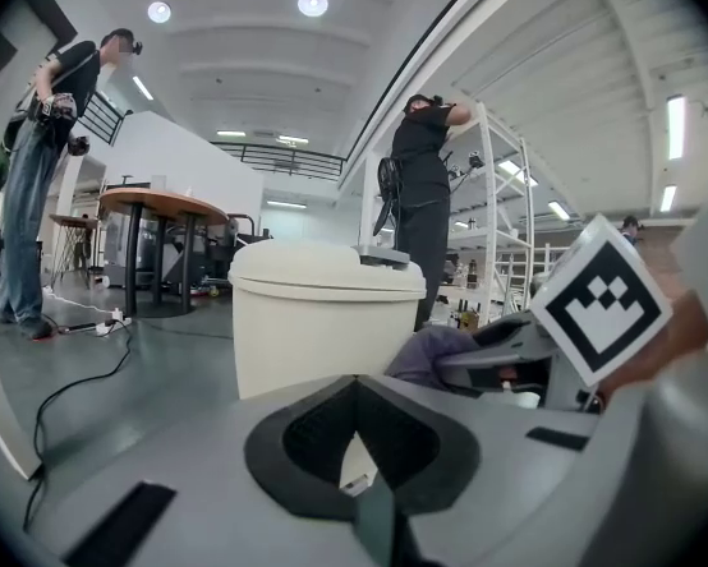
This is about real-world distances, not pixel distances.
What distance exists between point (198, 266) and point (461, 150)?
2715 mm

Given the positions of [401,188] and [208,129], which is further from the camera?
[208,129]

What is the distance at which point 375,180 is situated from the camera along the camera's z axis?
109.95 inches

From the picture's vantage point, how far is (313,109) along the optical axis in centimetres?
473.8

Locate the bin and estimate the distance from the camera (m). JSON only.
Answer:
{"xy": [323, 322], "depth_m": 0.146}

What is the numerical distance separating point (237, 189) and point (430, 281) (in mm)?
3563

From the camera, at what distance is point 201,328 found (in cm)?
89.9

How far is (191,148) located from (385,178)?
4005 millimetres

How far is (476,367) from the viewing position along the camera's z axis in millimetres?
137

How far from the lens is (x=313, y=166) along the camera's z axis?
483.7 cm

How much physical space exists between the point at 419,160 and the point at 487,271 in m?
0.80

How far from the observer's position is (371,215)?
2.78 meters

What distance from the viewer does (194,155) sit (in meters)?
2.56

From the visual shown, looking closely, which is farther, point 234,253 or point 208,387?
point 234,253

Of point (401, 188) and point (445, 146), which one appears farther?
point (445, 146)

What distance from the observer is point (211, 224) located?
1422mm

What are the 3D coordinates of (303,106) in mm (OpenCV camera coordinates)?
(-1579, -5549, 4626)

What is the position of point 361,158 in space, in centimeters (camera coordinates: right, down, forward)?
(13.2, -229.5, 316.5)
